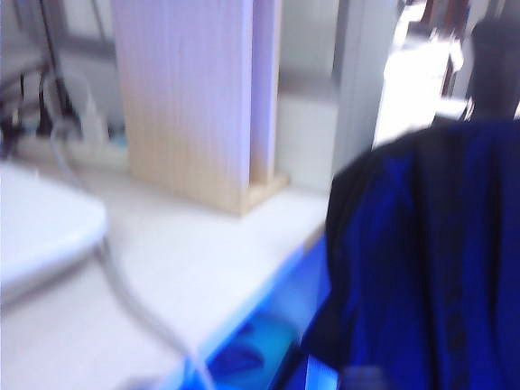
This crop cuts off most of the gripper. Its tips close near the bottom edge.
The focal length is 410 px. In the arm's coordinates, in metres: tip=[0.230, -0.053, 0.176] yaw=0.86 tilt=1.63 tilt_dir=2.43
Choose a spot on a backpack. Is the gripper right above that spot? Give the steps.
Backpack: at (451, 272)
Going straight down, the gripper lands: below the picture
Error right in the picture: about 0.168 m
Error up in the picture: about 0.273 m
Picture right, in the arm's axes = (cos(yaw), sin(yaw)) = (cos(0.86), sin(0.86)) = (0.652, 0.758)
Picture up, in the arm's axes = (-sin(yaw), cos(yaw)) = (-0.758, 0.652)
Move = error right * picture right + error up * picture up = 0.168 * (0.652, 0.758) + 0.273 * (-0.758, 0.652) = (-0.097, 0.305) m
New position = tip + move = (0.230, -0.053) + (-0.097, 0.305) = (0.133, 0.252) m
Distance to move = sqrt((-0.097)^2 + 0.305^2) = 0.320 m
Lined up (within 0.02 m)? 0.320 >= 0.02, so no
